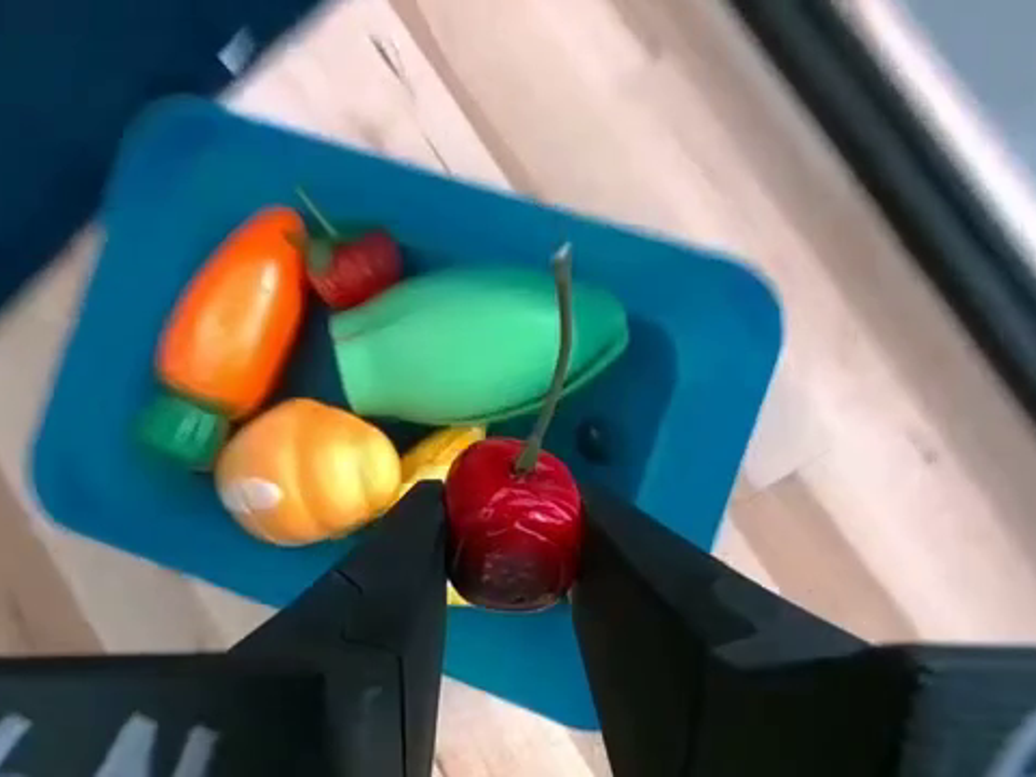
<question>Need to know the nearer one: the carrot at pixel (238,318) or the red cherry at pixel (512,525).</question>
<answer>The closer one is the red cherry.</answer>
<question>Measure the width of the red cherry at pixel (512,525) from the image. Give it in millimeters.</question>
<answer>Something like 17 mm.</answer>
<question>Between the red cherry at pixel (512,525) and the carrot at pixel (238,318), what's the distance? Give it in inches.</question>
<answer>Around 6.4 in, point to point.</answer>
